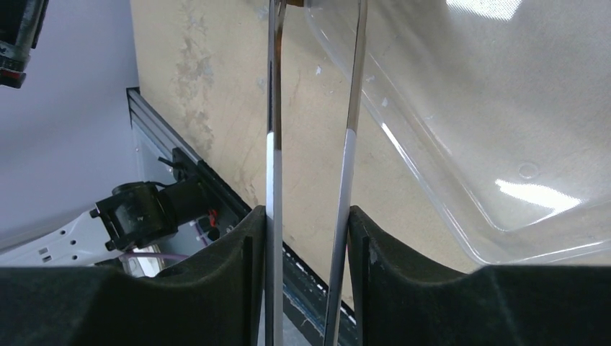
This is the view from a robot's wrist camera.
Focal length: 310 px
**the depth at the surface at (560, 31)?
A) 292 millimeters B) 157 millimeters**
B

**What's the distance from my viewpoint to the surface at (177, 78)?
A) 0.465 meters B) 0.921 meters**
A

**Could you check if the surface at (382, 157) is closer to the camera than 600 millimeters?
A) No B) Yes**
B

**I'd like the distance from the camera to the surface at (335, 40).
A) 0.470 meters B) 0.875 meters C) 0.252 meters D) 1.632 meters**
C

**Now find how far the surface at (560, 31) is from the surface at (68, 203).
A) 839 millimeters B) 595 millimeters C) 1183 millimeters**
A

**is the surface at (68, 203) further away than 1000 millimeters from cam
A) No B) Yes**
A

